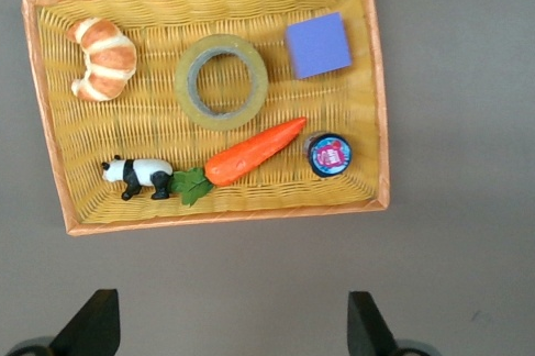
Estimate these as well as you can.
- the basket at <164, 15> lateral side relative to the gripper: Left.
- tool tip to the tape at <210, 46> along axis: 342 millimetres.
- lateral gap from the jaws to the tape at <210, 46>: Left by 47 millimetres.
- the croissant at <110, 52> along-axis offset from the fingertips: 343 millimetres.
- wrist-cam vertical offset from the gripper axis to the tape at <210, 46>: Up by 162 millimetres.
